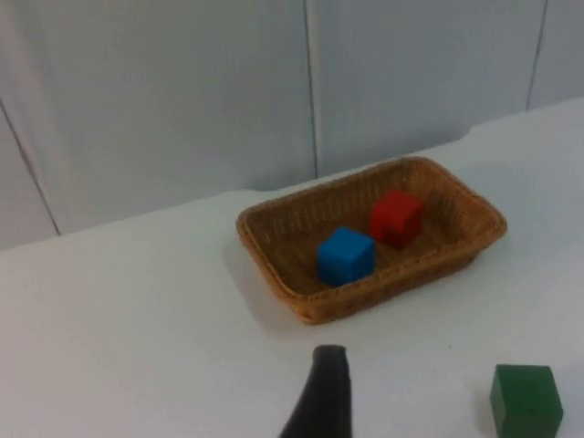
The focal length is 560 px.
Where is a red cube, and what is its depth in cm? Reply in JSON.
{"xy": [396, 214], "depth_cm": 68.7}
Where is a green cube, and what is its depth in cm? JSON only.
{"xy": [526, 403], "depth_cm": 48.9}
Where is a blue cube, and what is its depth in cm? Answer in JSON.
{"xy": [348, 255], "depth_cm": 63.1}
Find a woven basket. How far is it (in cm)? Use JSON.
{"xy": [283, 230], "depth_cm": 73.0}
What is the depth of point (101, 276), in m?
0.727
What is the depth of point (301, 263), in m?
0.704
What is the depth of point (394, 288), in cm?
64.2
